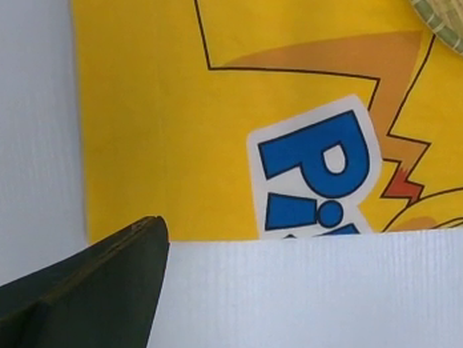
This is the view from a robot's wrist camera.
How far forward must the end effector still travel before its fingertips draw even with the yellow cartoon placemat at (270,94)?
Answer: 14.9 cm.
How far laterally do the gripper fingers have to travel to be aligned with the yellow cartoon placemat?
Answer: Left 2.7 cm.
